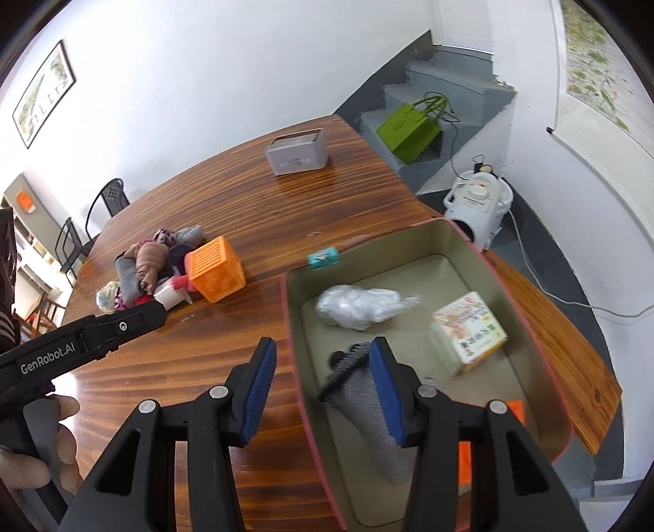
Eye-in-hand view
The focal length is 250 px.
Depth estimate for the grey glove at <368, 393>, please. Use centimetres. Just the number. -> 15.7
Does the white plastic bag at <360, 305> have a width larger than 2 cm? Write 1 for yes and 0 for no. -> 1
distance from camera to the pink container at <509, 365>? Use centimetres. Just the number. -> 17.3
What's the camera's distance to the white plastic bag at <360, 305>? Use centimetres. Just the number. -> 20.9
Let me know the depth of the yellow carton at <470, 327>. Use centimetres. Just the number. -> 16.5
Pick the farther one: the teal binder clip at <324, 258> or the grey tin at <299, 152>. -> grey tin
